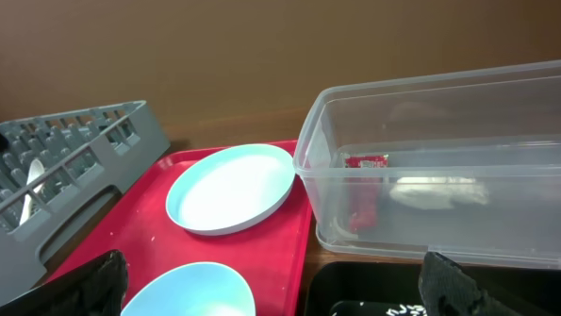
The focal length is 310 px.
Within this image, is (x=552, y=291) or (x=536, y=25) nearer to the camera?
(x=552, y=291)

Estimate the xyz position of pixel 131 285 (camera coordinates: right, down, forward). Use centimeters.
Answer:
(-16.2, 13.9, 32.9)

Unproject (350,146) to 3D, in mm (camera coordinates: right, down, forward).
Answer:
(96, -16, 426)

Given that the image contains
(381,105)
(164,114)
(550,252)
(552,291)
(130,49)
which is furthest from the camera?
(164,114)

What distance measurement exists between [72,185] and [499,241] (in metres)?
0.503

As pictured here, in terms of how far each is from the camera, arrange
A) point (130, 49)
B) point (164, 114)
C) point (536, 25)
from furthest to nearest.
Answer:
point (164, 114) → point (130, 49) → point (536, 25)

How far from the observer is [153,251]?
36.6 cm

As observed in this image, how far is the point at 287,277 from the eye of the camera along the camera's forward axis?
29.3 centimetres

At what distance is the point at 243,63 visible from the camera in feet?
1.962

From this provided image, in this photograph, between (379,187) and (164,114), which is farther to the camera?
(164,114)

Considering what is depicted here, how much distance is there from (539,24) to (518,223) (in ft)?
1.330

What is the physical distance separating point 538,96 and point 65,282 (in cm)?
42.7

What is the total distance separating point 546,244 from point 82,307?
0.301 meters

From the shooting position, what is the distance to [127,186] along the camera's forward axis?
51.0 cm

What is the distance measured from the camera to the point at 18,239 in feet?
1.174

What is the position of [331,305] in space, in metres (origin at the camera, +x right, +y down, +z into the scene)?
(0.042, 0.121, 0.253)

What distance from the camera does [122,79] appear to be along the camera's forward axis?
0.679m

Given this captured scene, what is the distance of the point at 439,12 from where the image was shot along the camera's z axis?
0.482 meters

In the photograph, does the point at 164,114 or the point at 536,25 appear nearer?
the point at 536,25

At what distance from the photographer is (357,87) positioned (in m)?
0.377

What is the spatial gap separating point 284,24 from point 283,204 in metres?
0.334

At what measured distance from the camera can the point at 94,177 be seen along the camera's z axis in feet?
1.493

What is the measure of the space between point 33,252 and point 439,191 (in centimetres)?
45.9
